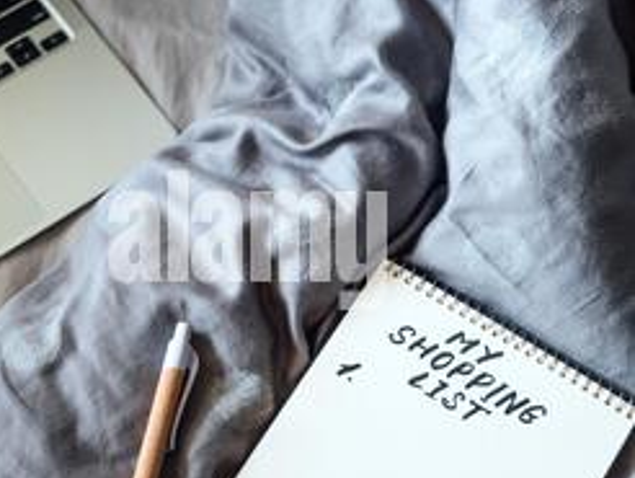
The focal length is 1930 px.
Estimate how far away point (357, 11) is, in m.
0.976
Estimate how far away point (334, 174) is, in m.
0.958
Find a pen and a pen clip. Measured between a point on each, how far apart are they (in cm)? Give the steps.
Pen: pixel (153, 456), depth ≈ 90.6 cm
Pen clip: pixel (184, 396), depth ≈ 92.5 cm
Gap across the image ≈ 3.0 cm
Depth gap = 92.5 − 90.6 = 1.9 cm
Total distance = √(gap across the image² + depth gap²) = √(3.0² + 1.9²) = 3.6 cm
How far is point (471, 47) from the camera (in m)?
0.933
